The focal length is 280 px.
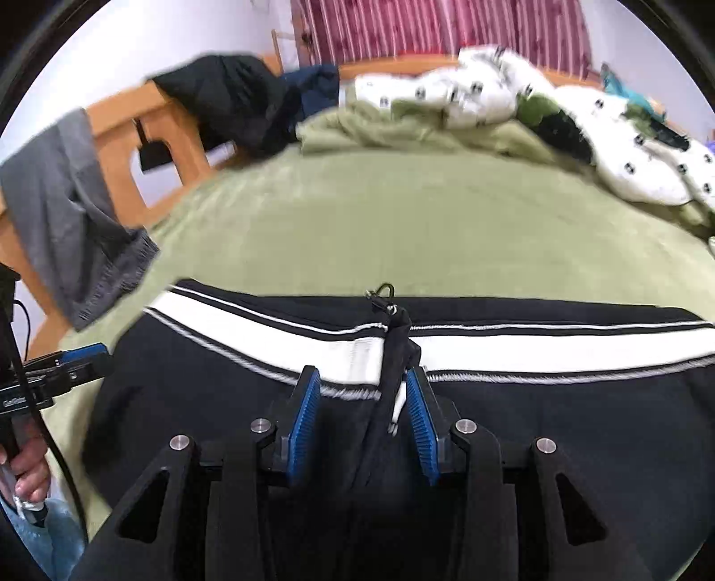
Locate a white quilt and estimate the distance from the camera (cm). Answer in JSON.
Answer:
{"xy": [492, 104], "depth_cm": 41.4}

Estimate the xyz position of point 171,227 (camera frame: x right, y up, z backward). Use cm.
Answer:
(-42.7, 17.0, -49.0)

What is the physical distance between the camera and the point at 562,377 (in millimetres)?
149

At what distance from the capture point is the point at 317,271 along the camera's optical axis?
0.952 ft

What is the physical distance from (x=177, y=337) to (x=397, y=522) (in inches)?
8.87

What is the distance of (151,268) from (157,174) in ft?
1.182

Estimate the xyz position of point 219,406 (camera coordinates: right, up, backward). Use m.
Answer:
(-0.103, -0.073, -0.168)

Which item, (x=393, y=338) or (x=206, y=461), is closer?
(x=206, y=461)

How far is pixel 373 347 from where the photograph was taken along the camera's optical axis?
184 mm

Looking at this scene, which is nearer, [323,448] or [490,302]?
[323,448]

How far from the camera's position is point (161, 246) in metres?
0.444

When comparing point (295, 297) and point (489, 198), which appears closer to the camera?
point (295, 297)

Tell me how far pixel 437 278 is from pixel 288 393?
6.64 inches

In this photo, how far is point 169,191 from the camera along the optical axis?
1.850 feet

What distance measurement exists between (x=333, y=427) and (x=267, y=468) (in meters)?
0.093

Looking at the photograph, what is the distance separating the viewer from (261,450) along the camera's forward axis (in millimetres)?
69

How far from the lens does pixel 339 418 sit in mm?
153

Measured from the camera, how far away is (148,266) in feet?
1.283
